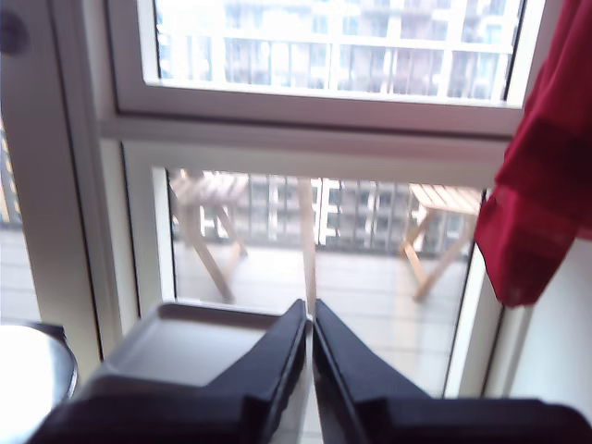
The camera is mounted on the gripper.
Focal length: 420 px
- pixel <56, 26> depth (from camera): 57 cm
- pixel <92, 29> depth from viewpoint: 57 cm
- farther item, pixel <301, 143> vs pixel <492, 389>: Pixel <492, 389>
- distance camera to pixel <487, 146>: 60 cm
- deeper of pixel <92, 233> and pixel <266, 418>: Pixel <92, 233>
